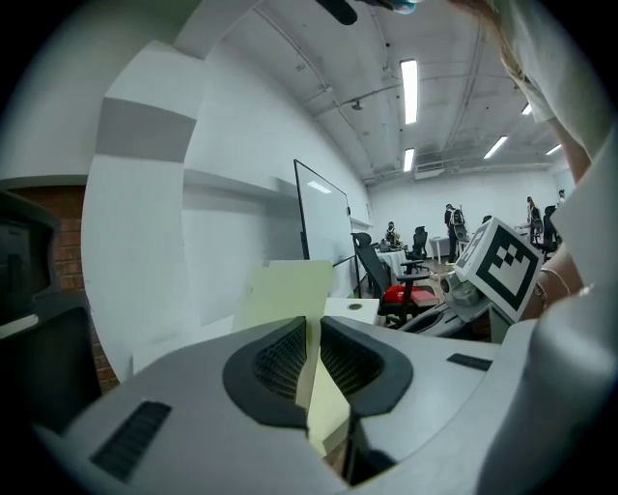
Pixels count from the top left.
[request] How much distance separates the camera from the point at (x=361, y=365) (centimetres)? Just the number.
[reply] 6.2
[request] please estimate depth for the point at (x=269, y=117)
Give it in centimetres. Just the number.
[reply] 101.8
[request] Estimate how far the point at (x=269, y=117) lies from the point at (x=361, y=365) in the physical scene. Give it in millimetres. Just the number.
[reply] 1588
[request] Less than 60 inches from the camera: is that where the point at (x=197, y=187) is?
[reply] Yep.
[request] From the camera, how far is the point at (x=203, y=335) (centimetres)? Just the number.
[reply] 41.7
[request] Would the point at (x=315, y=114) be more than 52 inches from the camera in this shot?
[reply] Yep.
